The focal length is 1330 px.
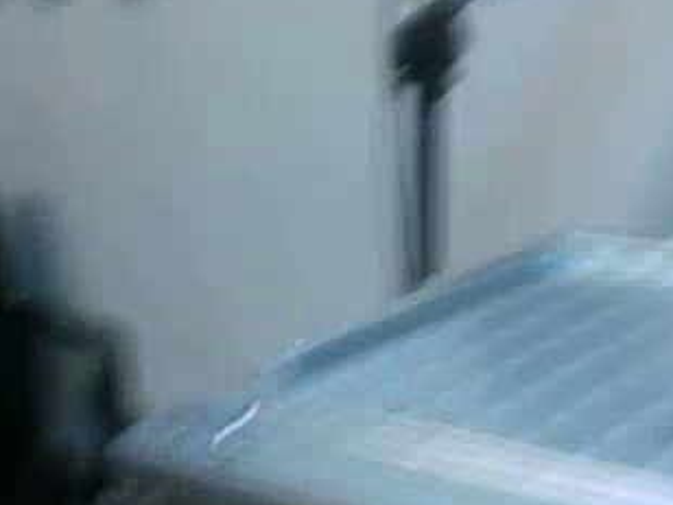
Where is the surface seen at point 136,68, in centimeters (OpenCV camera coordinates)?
(-27.4, -25.0, 185.1)

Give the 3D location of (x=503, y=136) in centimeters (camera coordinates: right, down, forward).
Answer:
(17.4, -12.0, 139.9)

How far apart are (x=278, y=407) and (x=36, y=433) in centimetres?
146.4

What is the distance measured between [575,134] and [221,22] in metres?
0.562

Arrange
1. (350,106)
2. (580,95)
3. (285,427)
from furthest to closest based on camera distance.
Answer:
(350,106) → (580,95) → (285,427)

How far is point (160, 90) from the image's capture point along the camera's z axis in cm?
182.4

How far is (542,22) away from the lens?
52.82 inches

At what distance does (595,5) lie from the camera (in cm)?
130.0

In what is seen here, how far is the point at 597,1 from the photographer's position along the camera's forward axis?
129.7 cm

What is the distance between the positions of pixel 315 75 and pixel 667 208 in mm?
507

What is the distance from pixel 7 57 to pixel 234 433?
179.6cm

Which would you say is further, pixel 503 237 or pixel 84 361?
pixel 84 361

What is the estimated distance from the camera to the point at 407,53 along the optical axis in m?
1.020

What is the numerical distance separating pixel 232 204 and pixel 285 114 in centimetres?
16.3

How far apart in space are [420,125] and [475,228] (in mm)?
415

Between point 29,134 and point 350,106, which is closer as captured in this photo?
point 350,106

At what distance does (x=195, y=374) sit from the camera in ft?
6.182

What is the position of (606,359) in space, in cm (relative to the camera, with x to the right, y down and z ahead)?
(7.8, 3.1, 38.7)

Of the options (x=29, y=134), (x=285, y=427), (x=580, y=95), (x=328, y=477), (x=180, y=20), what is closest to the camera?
(x=328, y=477)

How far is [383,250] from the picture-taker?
1.590 meters

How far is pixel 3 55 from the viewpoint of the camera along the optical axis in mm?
2058

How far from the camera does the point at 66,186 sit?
201.8cm

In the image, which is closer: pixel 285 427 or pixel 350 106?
pixel 285 427
